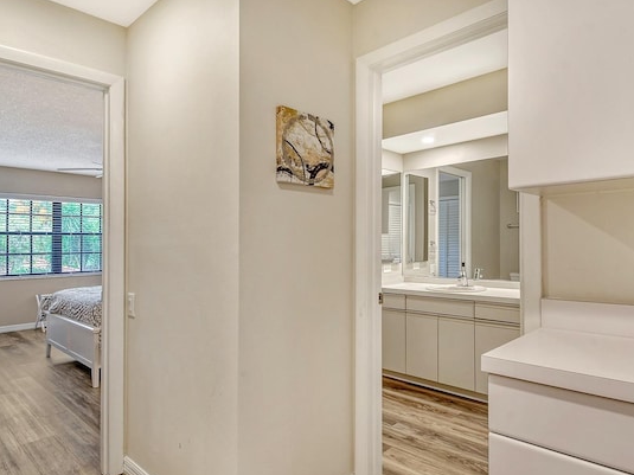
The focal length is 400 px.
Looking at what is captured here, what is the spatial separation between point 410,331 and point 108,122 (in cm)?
271

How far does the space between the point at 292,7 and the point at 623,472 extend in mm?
1952

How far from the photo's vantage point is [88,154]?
18.2 ft

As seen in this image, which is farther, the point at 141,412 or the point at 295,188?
the point at 141,412

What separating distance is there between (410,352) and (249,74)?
106 inches

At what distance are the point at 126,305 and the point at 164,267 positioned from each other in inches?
19.1

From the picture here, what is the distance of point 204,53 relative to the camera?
1.74 meters

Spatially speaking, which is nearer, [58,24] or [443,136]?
[58,24]

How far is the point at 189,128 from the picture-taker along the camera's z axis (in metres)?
1.82

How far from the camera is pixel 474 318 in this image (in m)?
3.02

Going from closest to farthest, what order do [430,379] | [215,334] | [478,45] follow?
[215,334] → [478,45] → [430,379]

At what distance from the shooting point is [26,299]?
6.52m

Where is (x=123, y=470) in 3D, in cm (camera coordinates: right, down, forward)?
(-105, 128, 223)

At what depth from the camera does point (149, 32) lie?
2.09 m

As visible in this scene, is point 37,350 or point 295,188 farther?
point 37,350

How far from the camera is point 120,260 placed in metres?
2.24

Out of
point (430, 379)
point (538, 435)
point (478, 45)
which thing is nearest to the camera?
point (538, 435)

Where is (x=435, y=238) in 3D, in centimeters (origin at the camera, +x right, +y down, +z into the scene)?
(120, 1, 394)

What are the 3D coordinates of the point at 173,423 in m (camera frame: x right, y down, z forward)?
(-0.65, 0.85, 1.86)

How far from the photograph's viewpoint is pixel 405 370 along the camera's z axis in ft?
11.4

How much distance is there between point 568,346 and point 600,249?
397 mm

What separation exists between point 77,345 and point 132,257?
8.53ft

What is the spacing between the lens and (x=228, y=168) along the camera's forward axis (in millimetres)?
1597
